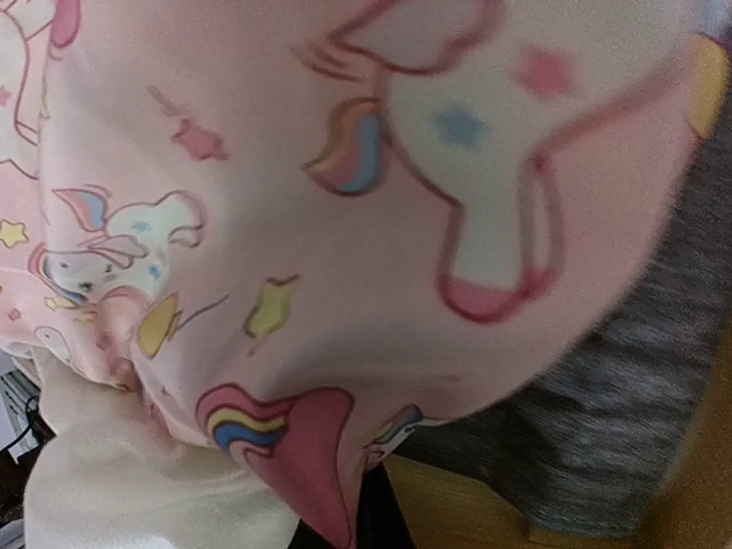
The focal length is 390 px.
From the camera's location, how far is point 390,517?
2.62 inches

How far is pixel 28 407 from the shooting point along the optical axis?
41.7cm

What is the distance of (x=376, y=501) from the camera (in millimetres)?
71
